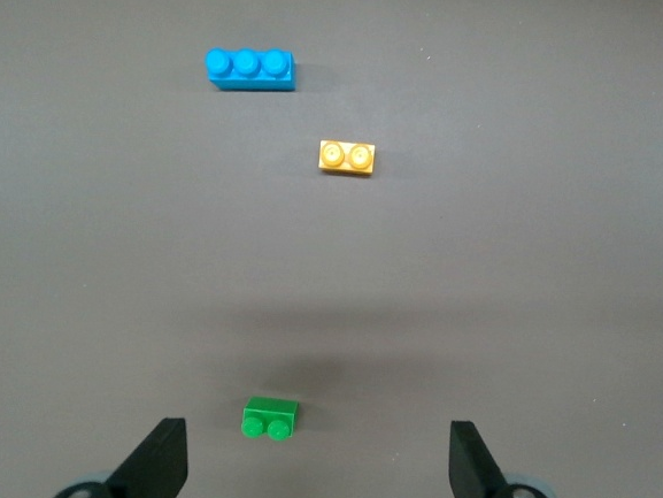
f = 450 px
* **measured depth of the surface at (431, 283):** 55.7cm
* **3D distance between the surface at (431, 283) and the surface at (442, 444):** 21.8cm
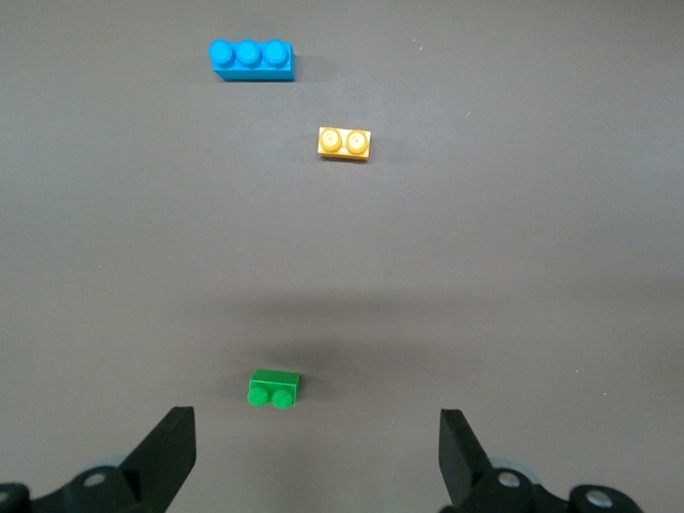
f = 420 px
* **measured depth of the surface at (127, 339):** 57.6cm
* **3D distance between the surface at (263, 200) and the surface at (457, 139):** 26.5cm
